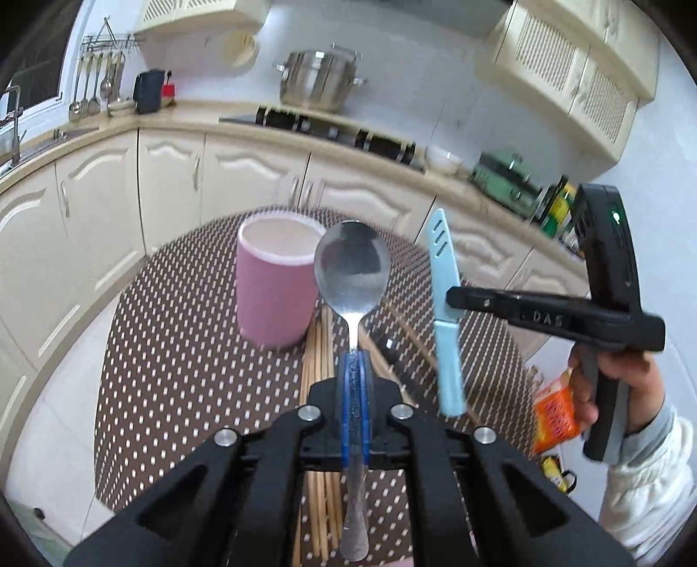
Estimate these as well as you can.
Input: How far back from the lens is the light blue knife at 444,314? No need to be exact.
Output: From where the picture was taken, the light blue knife at 444,314 is about 25 centimetres away.
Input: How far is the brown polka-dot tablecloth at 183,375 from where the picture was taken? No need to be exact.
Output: From the viewpoint of this photo, the brown polka-dot tablecloth at 183,375 is 20 centimetres away.
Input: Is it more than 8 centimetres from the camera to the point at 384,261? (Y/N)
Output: Y
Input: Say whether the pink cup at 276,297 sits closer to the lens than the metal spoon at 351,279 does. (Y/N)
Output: N
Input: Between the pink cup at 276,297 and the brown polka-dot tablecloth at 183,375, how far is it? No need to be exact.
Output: The distance separating the brown polka-dot tablecloth at 183,375 and the pink cup at 276,297 is roughly 12 centimetres.
